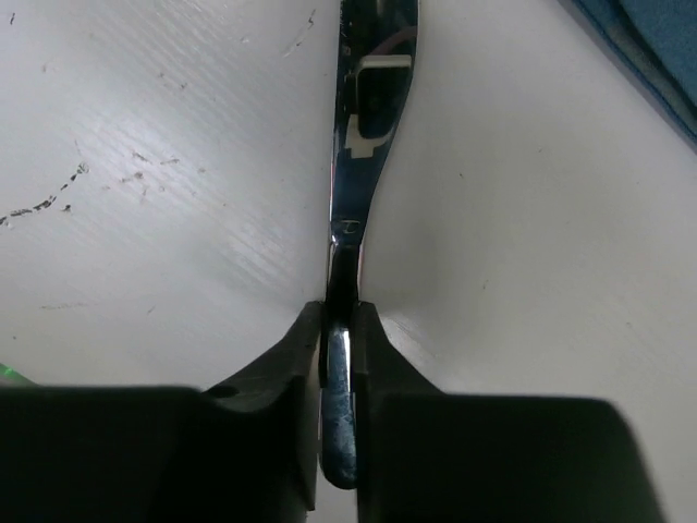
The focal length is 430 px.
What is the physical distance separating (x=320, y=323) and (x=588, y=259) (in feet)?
0.303

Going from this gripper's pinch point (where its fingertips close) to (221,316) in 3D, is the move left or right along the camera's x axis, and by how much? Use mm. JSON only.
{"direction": "left", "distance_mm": 43}

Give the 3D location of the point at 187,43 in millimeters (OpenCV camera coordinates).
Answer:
(-49, -62, 121)

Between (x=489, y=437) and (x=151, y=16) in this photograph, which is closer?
(x=489, y=437)

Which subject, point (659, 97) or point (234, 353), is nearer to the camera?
point (659, 97)

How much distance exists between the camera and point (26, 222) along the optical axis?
141mm

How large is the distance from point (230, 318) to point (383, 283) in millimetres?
56

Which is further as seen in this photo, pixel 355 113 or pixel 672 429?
pixel 672 429

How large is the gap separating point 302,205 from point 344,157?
2.2 centimetres

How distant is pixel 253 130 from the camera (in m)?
0.130

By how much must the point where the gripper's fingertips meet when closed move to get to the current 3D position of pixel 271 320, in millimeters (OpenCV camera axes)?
(-25, 3, 4)

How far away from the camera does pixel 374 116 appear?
12.2 centimetres

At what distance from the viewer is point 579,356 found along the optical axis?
0.157m

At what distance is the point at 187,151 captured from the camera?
0.132 m

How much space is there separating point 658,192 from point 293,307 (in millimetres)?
126

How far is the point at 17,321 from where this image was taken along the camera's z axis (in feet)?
0.506

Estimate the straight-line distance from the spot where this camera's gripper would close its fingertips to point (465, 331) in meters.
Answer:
0.045

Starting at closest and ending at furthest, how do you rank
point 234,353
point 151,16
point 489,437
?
point 489,437 < point 151,16 < point 234,353

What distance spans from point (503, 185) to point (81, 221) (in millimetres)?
139

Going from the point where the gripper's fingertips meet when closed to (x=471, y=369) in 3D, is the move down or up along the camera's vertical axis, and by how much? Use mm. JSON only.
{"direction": "down", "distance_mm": 23}

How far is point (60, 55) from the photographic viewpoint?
0.123 meters

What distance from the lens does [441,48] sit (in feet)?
0.396

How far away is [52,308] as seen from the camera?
152mm

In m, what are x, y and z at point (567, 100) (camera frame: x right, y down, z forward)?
(0.062, -0.047, 0.126)

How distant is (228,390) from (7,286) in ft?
0.413

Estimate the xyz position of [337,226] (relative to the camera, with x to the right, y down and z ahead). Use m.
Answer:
(-0.007, -0.010, 0.136)

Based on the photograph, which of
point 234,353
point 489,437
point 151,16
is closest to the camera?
point 489,437
